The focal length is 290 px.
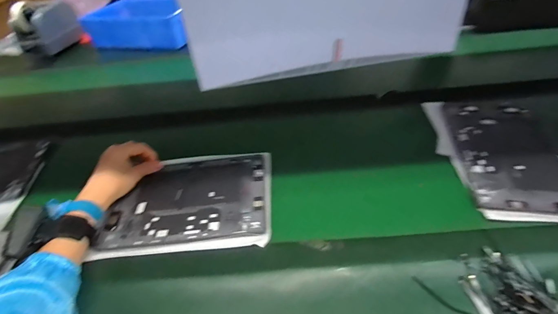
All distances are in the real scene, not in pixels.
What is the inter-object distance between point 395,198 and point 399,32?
29.1 cm

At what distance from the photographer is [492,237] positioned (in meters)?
0.384

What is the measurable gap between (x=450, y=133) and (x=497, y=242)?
0.217 metres

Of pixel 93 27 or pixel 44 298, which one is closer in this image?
pixel 44 298

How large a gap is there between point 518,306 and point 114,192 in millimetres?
553

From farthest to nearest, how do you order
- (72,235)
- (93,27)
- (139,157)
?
(93,27)
(139,157)
(72,235)

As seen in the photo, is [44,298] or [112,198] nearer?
[44,298]

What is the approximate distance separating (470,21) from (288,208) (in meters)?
0.775

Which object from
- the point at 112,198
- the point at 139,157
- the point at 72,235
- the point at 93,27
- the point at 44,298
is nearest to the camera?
the point at 44,298

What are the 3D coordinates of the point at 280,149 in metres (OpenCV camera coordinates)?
(0.005, -0.019, 0.717)

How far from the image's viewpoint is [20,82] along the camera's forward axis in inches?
35.23

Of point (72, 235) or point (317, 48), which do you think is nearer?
point (72, 235)

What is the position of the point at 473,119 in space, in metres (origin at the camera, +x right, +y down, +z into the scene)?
(0.373, -0.072, 0.554)

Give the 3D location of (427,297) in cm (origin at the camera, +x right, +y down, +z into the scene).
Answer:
(17.7, 16.7, 34.5)

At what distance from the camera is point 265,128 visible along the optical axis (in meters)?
0.704

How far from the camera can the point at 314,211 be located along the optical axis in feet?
1.798

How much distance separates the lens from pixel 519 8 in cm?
78.8

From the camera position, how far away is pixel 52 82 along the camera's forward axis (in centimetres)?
91.6

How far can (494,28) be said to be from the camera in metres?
0.826

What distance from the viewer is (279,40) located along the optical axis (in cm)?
48.9

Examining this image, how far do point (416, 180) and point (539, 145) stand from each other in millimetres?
213

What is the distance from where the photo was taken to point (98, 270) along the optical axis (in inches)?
15.60

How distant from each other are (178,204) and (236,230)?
0.367 ft
